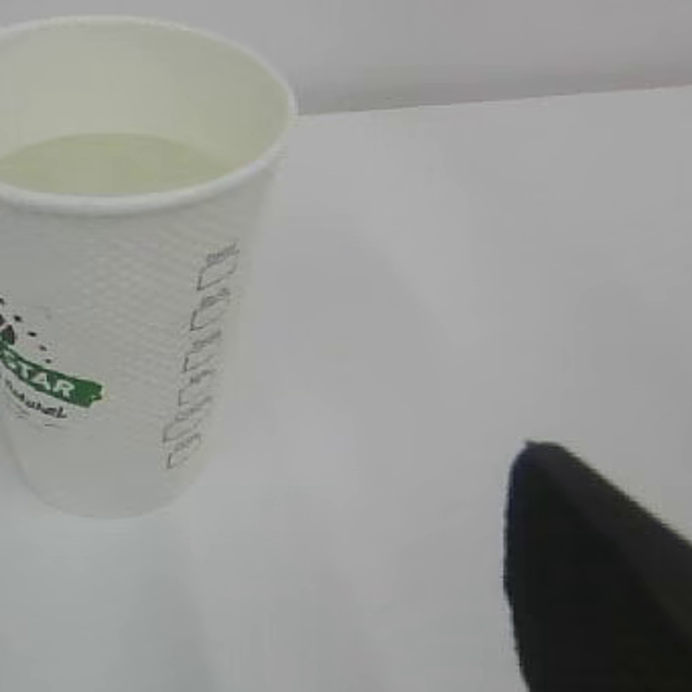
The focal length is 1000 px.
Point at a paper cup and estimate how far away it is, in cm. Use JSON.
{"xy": [106, 260], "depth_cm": 20.6}
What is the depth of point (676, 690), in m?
0.079
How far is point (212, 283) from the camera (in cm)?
22.8
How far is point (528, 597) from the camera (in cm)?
11.1
